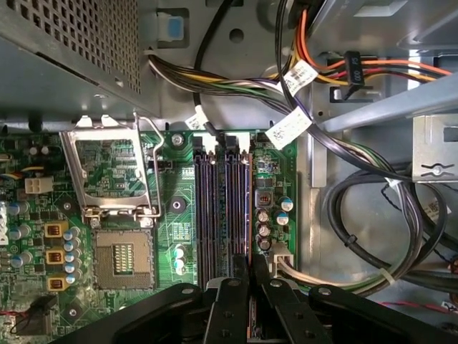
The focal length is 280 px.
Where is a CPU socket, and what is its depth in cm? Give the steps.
Pixel: (121, 258)
Edges: (123, 230), (124, 289)
Size in pixels = sqrt((124 - 123)^2 + (289 - 230)^2) = 59 px
Real size ≈ 4.1 cm
Distance from the camera = focal length * real size / size in pixels = 280 * 4.1 / 59 = 19.5 cm
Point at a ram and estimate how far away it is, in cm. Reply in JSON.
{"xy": [248, 207], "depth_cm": 17.9}
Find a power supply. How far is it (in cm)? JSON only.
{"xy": [71, 43], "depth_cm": 8.8}
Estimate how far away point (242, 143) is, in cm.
17.4
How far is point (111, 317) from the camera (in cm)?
8.5
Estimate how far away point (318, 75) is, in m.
0.15
